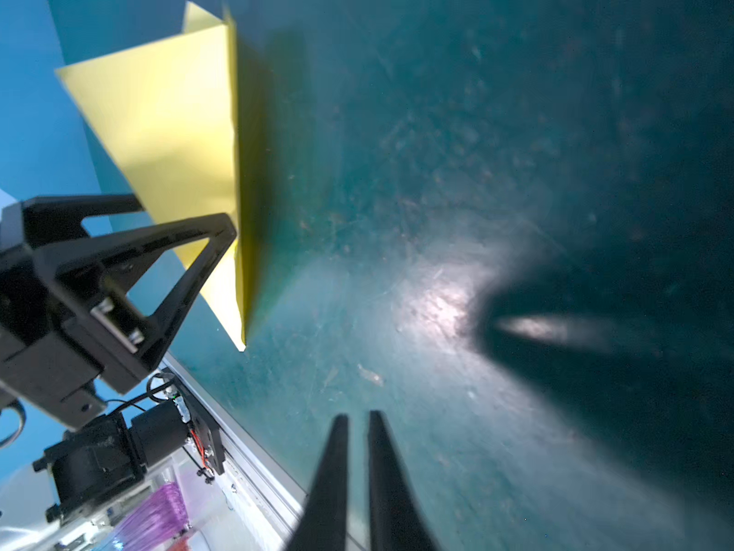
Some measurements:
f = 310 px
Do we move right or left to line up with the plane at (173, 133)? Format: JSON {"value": "left"}
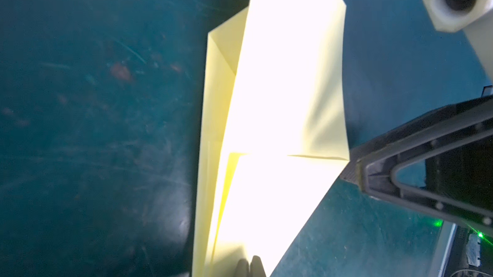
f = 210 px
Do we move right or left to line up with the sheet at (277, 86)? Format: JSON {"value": "right"}
